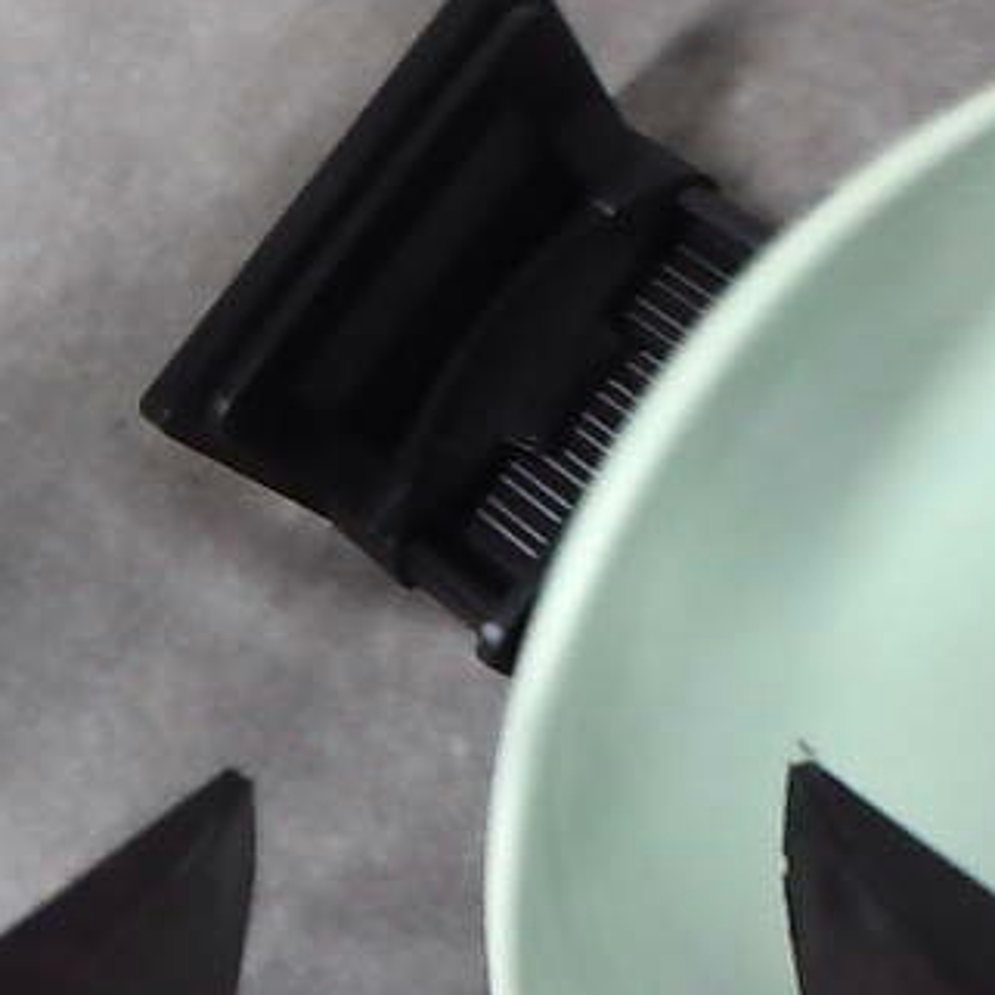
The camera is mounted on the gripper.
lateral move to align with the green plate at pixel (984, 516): right 69 mm
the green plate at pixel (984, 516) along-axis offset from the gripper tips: 87 mm
